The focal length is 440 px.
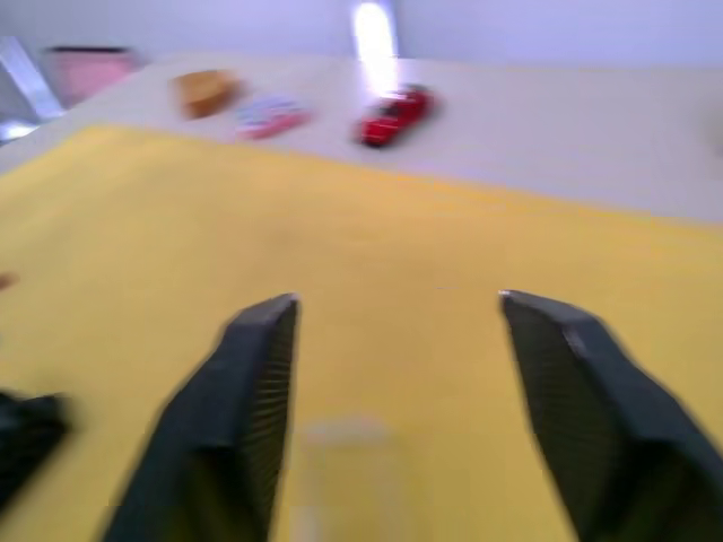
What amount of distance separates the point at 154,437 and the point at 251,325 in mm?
22

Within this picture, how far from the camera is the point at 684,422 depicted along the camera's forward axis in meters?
0.062

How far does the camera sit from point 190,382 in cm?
6.5

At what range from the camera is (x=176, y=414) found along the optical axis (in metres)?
0.062

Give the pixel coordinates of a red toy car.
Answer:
(393, 115)

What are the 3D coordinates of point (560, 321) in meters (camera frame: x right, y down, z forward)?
(0.034, 0.009, 0.075)

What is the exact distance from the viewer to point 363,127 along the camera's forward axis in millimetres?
460

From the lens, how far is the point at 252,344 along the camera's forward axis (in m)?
0.070

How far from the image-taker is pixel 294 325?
92 mm

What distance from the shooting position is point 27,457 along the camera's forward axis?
233mm

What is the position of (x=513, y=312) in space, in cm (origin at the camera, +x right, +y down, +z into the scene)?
(3.3, 1.0, 9.7)

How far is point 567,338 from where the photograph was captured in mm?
71
